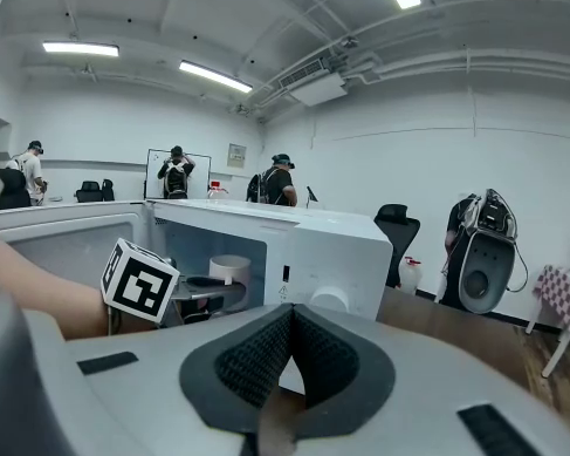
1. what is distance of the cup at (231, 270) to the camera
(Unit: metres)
roughly 0.310 m
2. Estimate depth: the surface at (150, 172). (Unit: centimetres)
roughly 266.7 cm
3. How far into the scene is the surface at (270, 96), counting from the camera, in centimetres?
roughly 291.9 cm
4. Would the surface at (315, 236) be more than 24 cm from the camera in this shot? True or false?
false
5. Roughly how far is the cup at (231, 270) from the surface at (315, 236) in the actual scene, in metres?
roughly 0.205 m
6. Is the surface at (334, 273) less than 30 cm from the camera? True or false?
true
